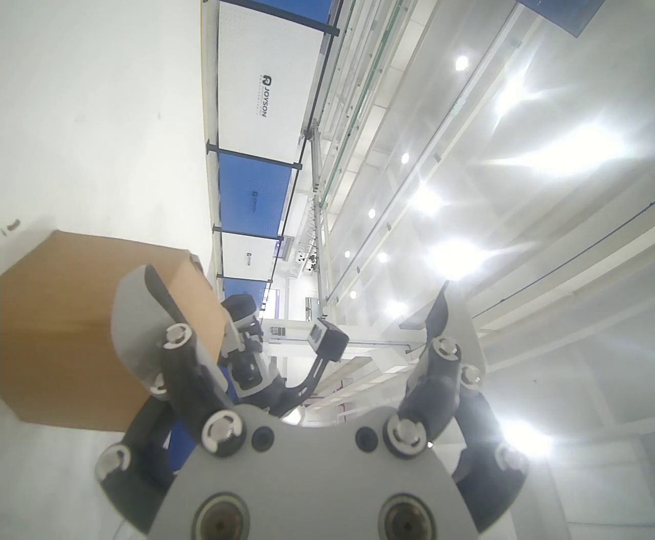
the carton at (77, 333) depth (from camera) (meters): 0.10
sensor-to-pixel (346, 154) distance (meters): 5.72
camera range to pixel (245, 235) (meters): 4.15
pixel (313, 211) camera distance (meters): 6.68
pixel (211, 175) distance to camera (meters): 3.25
